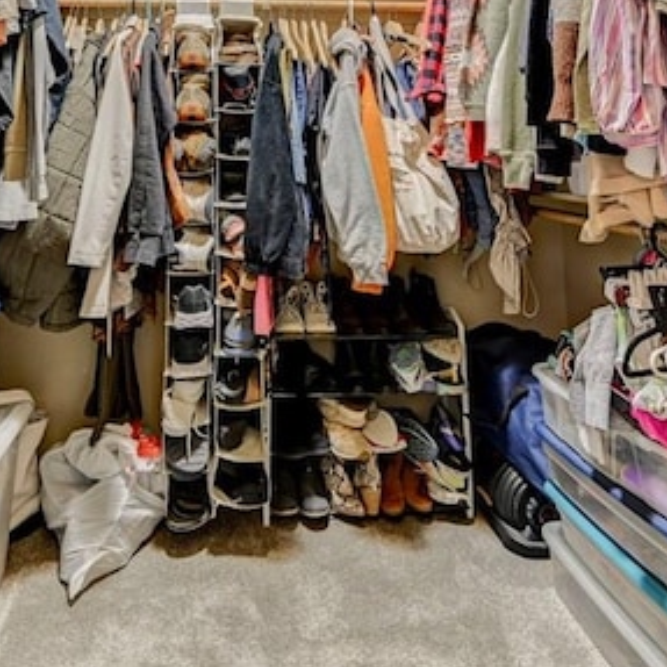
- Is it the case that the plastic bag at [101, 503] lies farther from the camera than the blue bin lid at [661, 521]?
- Yep.
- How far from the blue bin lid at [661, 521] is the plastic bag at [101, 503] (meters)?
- approx 1.279 m
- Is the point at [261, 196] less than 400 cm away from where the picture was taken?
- Yep.
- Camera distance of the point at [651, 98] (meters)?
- It's about 1.187 m away.
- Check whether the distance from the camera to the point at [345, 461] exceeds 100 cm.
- Yep.
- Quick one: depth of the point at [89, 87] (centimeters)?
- I'd estimate 193.1 cm.
